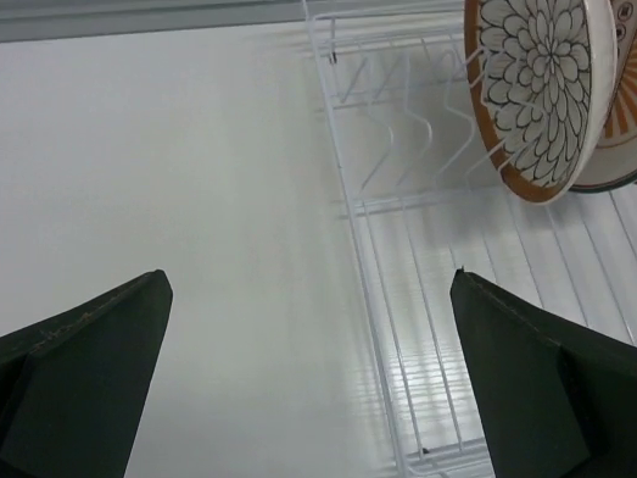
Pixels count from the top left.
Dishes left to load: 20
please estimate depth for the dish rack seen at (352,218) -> 407 millimeters.
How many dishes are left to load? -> 20 dishes
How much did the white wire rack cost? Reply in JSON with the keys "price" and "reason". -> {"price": null, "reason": "The photo can't tell what the rack cost."}
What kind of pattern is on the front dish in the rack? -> A flower-like petal pattern
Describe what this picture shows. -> A white wire rack holding patterned dishes stands on a pale surface, with two dark gripper fingers at the lower edges of the view.
